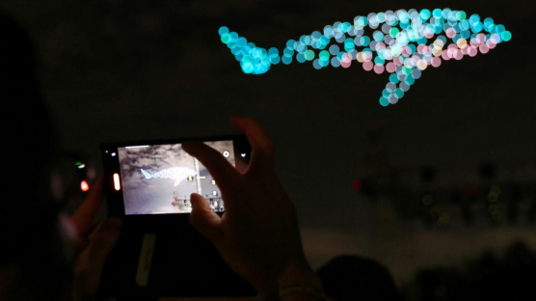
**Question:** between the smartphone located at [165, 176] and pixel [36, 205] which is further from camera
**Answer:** Of the smartphone located at [165, 176] and pixel [36, 205], the one sitting further away is the smartphone located at [165, 176].

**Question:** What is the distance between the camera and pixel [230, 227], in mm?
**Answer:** The distance between the lens and pixel [230, 227] is 468mm.

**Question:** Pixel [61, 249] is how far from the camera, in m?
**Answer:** The estimated depth of pixel [61, 249] from the camera is 0.365m.

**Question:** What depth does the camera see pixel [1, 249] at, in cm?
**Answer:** The range from the camera to pixel [1, 249] is 35.4cm.

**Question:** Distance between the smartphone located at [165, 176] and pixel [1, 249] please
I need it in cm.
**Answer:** From the smartphone located at [165, 176] to pixel [1, 249] it is 39.9cm.

